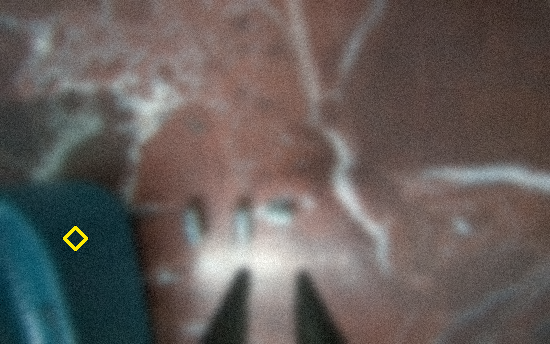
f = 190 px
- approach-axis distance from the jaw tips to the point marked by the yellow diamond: 0.9 inches.
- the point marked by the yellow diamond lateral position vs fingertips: 4.7 inches to the left.
